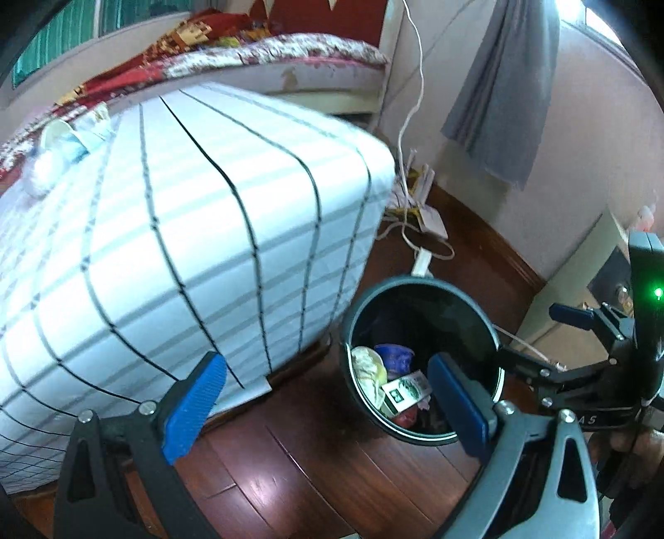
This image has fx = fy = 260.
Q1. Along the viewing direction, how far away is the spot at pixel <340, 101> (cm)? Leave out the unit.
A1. 73

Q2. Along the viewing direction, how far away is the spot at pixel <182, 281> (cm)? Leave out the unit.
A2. 11

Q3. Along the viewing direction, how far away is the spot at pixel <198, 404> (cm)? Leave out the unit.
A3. 8

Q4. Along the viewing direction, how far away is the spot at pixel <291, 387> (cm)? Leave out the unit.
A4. 47

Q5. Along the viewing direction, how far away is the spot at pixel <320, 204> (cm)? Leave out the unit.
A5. 15

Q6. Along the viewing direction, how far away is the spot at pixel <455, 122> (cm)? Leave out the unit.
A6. 55

